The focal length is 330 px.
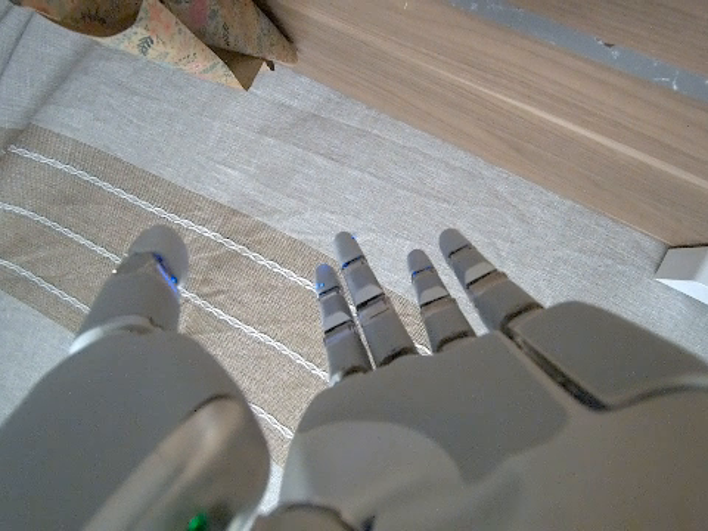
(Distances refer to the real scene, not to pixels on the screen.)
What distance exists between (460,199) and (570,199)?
14.8 cm

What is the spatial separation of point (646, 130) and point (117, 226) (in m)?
0.769

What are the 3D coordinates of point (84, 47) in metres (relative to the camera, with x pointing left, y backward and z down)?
(0.510, -0.641, -0.379)

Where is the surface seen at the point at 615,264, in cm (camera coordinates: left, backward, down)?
(-36.1, -44.8, 0.0)

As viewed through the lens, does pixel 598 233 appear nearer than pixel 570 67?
No

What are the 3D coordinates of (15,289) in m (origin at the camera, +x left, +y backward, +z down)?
(0.680, -0.669, 0.046)

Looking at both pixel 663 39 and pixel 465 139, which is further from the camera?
pixel 465 139

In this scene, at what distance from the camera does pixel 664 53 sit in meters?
0.210

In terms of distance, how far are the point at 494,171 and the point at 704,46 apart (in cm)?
29.5

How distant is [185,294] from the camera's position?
0.586m

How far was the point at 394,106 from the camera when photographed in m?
0.487

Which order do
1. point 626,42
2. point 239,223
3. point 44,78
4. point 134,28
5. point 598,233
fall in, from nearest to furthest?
point 134,28 → point 626,42 → point 598,233 → point 239,223 → point 44,78

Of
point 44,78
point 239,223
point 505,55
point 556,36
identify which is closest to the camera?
point 556,36

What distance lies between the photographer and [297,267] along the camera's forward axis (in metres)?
0.542

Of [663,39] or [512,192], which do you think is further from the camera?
[512,192]

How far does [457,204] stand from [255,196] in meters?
0.332

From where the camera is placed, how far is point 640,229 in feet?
1.414

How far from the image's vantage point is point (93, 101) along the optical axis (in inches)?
24.60

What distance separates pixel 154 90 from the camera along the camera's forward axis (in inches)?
23.78

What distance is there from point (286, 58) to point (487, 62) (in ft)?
0.869

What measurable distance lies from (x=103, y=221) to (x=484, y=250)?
67.9 cm

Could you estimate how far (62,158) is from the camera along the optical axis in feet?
2.099

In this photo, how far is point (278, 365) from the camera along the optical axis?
543 millimetres
